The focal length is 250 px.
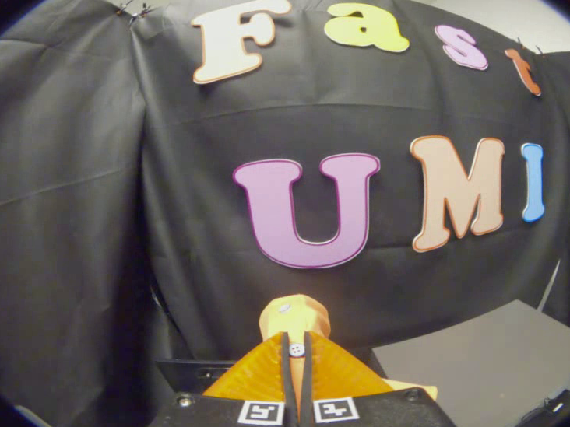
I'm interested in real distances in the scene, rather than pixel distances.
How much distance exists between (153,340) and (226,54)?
2.515ft

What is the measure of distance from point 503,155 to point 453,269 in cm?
39.9

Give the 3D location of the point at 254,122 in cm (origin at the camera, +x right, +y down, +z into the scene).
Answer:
(-6.6, -21.8, 49.9)

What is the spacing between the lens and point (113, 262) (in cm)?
38.1

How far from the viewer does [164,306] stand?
53.4 centimetres

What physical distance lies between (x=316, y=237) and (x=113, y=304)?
458 mm

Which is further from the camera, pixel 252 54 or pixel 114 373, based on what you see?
pixel 252 54

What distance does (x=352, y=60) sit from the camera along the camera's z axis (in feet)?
1.532

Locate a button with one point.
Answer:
(297, 348)

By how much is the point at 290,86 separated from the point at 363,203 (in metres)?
0.329

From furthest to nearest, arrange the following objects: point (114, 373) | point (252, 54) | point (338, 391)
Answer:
point (252, 54)
point (114, 373)
point (338, 391)

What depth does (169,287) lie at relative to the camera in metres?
0.525

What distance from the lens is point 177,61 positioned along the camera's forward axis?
45.8cm

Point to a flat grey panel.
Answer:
[480, 369]

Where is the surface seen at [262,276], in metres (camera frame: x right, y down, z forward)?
(-0.055, 0.175, 0.602)

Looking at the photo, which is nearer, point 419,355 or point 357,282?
point 419,355

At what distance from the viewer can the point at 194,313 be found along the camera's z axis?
1.819 ft

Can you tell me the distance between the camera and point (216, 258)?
0.592m

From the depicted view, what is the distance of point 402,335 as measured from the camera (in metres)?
0.595
